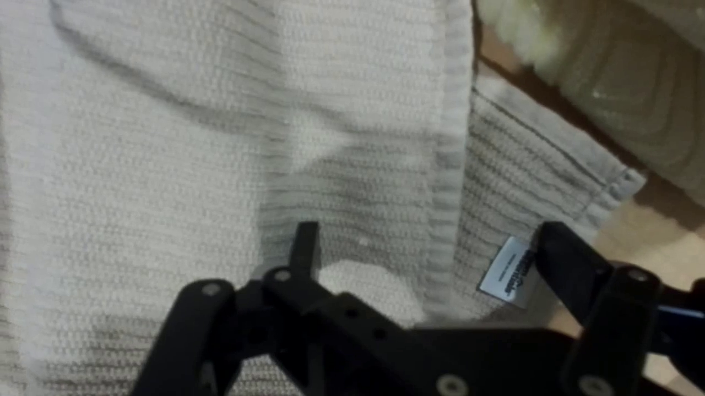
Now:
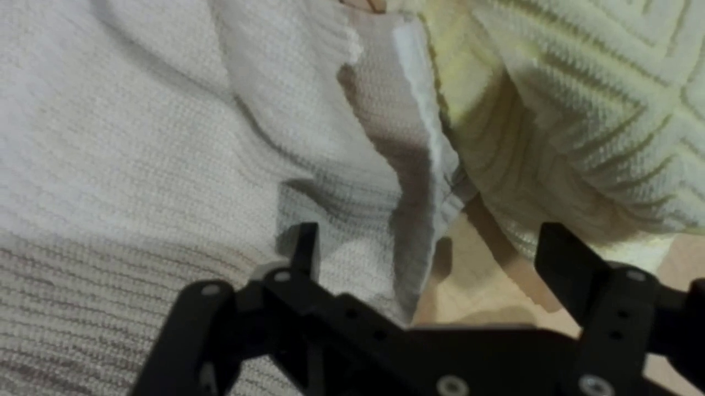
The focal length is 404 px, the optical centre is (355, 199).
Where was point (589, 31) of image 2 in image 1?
out of view
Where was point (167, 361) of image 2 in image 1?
on the gripper
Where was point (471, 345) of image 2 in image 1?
on the gripper
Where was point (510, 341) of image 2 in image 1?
on the gripper
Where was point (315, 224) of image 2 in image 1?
on the gripper
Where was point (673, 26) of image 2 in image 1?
out of view
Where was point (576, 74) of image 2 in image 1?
out of view
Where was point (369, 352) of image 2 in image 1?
on the gripper
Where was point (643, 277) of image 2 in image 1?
on the gripper
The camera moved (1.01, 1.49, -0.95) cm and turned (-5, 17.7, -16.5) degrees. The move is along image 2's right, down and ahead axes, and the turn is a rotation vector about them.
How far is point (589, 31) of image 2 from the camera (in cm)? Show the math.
In image 1: out of view, so can't triangulate
Depth by eye ≈ 12.2 cm
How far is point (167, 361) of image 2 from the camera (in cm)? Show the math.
In image 1: it moves with the camera, so can't triangulate
Depth by eye ≈ 8.3 cm
